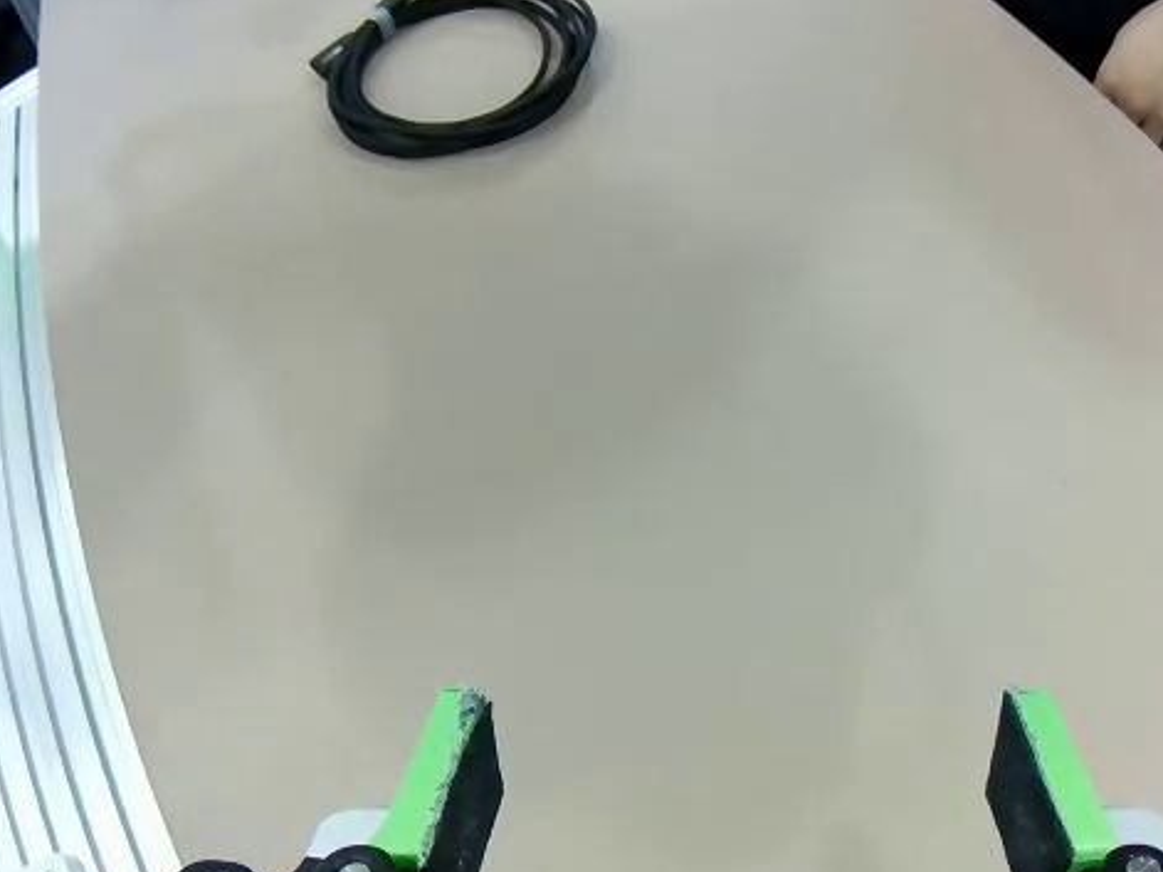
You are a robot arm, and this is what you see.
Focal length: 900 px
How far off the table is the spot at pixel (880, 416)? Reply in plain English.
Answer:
Its height is 0.0 inches.
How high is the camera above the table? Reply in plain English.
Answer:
The camera is at 12.7 inches.
